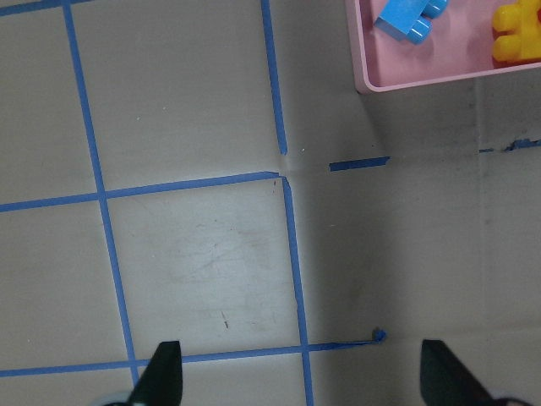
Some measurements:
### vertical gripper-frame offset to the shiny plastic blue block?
22.9 cm up

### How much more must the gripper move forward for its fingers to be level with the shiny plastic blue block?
29.4 cm

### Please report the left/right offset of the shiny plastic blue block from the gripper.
12.6 cm right

